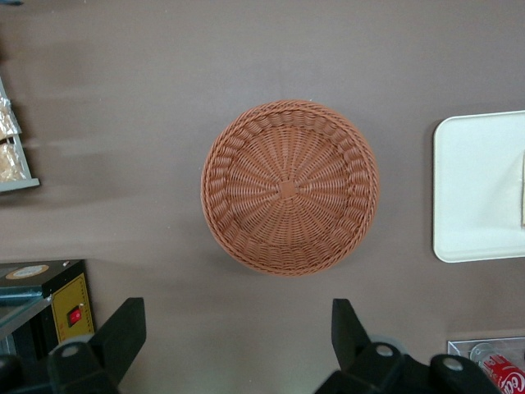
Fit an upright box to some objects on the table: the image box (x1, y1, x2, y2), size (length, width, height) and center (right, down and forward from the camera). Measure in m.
- round wicker basket: [201, 100, 379, 276]; [0.283, 0.280, 0.056]; [0.046, -0.013, 0.549] m

